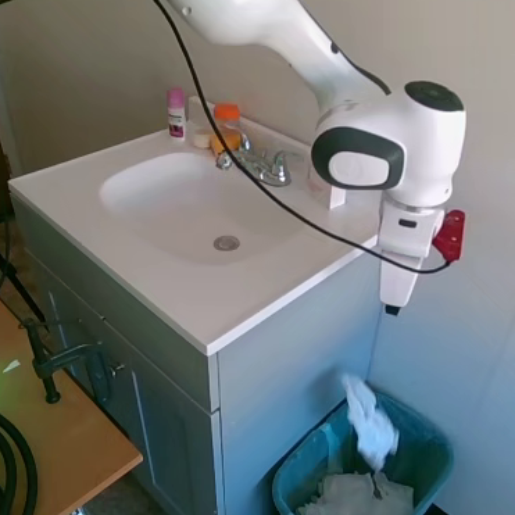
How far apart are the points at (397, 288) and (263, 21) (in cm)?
34.6
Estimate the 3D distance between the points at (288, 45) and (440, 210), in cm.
27.3
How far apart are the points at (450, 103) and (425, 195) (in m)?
0.11
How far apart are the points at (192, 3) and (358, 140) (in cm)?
22.3
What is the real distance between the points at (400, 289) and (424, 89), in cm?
23.8
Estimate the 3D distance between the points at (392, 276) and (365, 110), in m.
0.20
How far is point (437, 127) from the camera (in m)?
0.59
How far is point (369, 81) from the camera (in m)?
0.70
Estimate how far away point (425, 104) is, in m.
0.58
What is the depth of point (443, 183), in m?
0.64
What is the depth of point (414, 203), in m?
0.66
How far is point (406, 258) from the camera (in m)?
0.66
